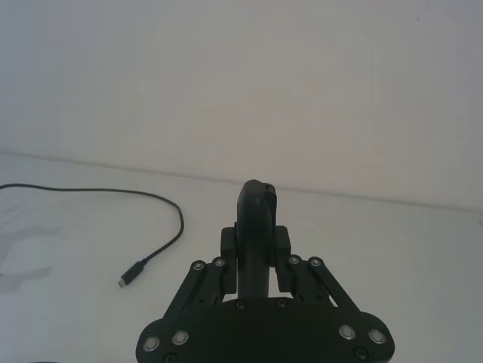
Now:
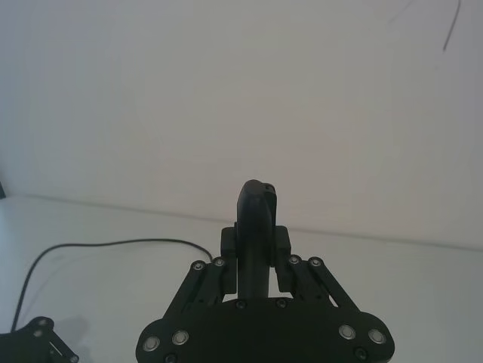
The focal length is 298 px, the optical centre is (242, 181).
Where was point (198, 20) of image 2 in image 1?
out of view
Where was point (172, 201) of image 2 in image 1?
[141, 155]
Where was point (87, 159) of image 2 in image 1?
[47, 107]
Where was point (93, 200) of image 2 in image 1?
[55, 153]
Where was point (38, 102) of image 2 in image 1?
out of view
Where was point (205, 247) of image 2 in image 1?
[176, 202]
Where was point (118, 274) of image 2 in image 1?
[80, 223]
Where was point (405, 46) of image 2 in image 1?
out of view
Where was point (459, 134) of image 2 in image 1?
[436, 89]
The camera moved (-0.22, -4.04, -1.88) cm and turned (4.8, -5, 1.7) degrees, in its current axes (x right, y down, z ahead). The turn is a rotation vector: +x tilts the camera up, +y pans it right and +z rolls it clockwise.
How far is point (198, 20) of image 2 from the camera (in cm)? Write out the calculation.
Same point in image 1: out of view, so can't triangulate
Depth ≈ 49.8 cm
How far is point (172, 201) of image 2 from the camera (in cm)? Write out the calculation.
Same point in image 1: (141, 155)
Lens distortion: small
Without the rotation = (141, 155) rotated by (-4.8, 5, -1.7) degrees = (169, 183)
Parallax in y = 183 - 201 = -18 px
Pixels from centre = 183 - 181 = 2 px
Depth = (focal length * move down - pixels from centre * move ahead) / parallax = (298 * (-4.04) - 2 * (-1.88)) / (-18) = (-1203.92 - (-3.76)) / (-18) = -1200.16 / (-18) = 66.7 cm
